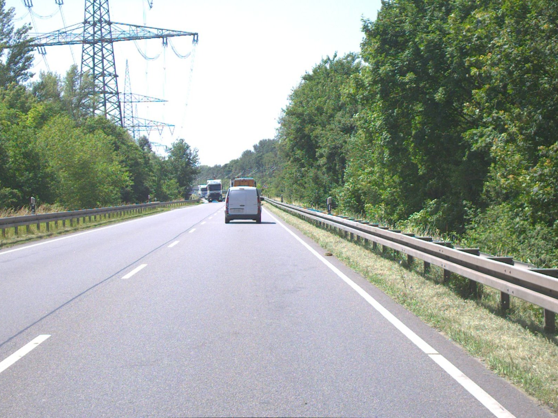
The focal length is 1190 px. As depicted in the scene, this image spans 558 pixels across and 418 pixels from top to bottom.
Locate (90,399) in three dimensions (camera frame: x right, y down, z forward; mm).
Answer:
(-1361, 1370, 8609)

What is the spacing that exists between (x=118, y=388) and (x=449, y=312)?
6279 mm

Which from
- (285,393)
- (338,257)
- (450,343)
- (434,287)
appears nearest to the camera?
(285,393)

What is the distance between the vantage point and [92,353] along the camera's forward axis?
10.9m

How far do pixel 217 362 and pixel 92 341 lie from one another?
1856 mm

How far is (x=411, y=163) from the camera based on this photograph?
162 feet

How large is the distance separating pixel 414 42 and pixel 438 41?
3.21 m

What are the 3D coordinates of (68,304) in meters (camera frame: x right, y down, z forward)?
(-2.74, 1.24, 15.49)

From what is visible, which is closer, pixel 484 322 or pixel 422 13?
pixel 484 322

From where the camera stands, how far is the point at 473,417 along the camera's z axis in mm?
8073

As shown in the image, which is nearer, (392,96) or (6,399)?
(6,399)

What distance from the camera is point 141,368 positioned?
10101 millimetres

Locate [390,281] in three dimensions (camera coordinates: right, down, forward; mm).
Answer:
(1780, 1164, 19174)

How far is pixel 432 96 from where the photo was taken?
4131cm

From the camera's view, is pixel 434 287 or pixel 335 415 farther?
pixel 434 287

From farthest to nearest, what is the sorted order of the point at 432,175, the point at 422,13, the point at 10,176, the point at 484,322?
the point at 10,176, the point at 432,175, the point at 422,13, the point at 484,322

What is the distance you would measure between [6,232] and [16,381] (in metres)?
26.4

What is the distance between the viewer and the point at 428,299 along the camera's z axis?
15883 mm

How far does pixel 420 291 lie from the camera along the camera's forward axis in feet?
55.6

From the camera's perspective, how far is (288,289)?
59.8 feet

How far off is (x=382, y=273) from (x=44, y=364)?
37.1 feet

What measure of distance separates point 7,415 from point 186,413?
120 centimetres

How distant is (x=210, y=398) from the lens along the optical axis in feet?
28.3
